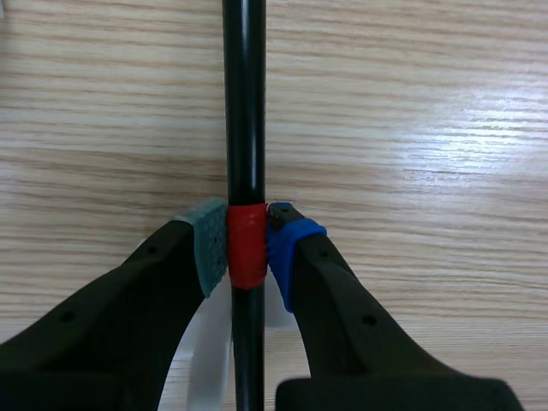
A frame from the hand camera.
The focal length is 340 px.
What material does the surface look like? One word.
Wood
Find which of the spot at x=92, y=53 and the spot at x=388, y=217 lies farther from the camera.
spot at x=388, y=217
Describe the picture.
A gripper with two black fingers is closed around a black rod with a red band, above a wood-grain surface.
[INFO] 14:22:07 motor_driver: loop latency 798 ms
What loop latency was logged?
The logged loop latency was 798 ms.
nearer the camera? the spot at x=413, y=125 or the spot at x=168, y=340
spot at x=168, y=340
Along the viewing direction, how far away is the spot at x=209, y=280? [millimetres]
103
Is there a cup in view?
No, there is no cup in view.
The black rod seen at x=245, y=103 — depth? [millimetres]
93
